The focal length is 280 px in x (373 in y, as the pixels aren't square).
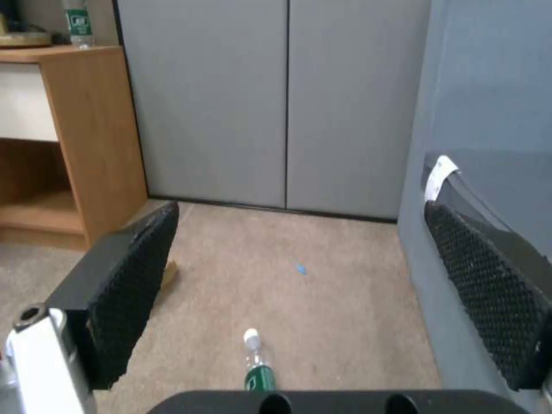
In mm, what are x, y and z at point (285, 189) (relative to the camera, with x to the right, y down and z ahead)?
(40, -47, 1038)

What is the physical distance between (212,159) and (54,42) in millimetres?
620

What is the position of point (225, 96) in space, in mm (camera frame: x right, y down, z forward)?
(-168, -279, 952)

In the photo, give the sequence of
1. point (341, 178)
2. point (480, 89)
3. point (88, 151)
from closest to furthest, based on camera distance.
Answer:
1. point (480, 89)
2. point (88, 151)
3. point (341, 178)

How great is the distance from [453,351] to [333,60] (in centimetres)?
64.9

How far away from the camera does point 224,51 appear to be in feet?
2.944

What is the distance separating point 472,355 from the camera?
44.4 cm

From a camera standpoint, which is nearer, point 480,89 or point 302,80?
point 480,89

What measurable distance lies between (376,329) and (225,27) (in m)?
0.782

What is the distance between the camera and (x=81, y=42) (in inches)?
34.25

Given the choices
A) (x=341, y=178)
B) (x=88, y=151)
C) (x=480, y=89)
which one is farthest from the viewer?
(x=341, y=178)

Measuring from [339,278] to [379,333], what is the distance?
16.9cm

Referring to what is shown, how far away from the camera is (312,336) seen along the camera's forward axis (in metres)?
0.650

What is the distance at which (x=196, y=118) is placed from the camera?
99.9 centimetres

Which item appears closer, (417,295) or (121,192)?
(417,295)

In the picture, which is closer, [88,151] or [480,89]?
[480,89]

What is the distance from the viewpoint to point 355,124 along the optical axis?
90.6 cm

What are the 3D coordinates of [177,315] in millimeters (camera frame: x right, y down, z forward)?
(-241, 203, 693)

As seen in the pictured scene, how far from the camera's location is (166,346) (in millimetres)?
627

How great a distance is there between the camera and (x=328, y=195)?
101.9cm

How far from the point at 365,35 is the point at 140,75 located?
754 mm

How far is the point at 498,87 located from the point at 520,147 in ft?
0.387

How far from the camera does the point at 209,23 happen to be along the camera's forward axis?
2.872 ft
